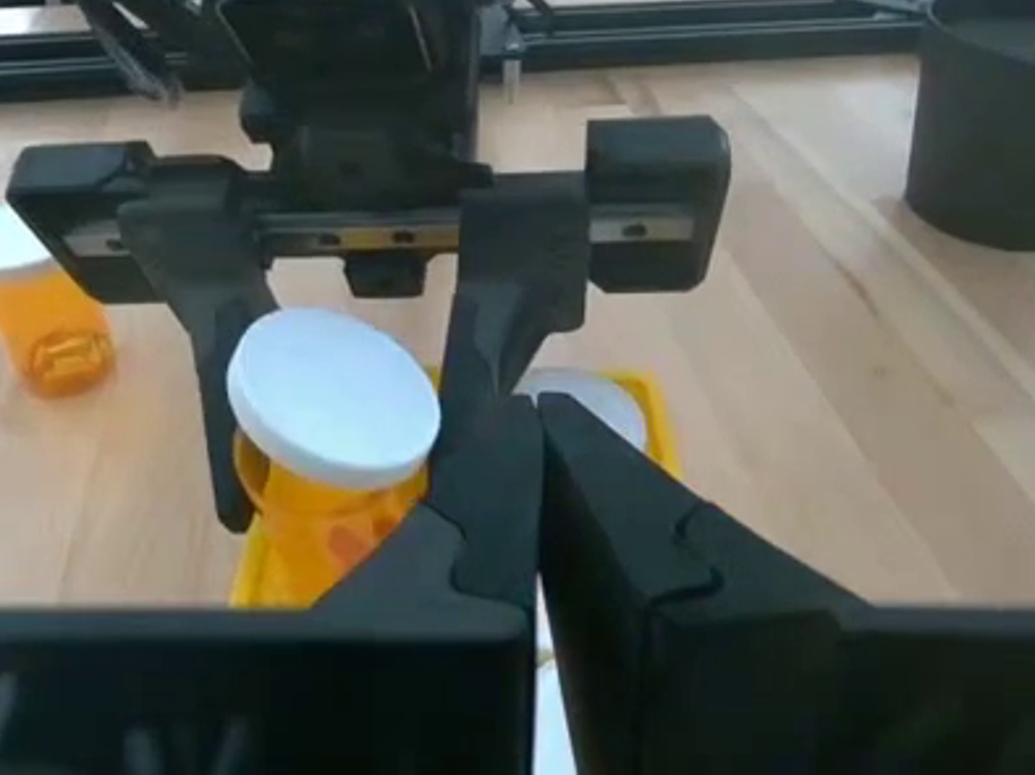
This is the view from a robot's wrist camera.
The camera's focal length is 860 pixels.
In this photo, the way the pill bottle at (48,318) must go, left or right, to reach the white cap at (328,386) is right.
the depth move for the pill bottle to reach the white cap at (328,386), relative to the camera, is closer
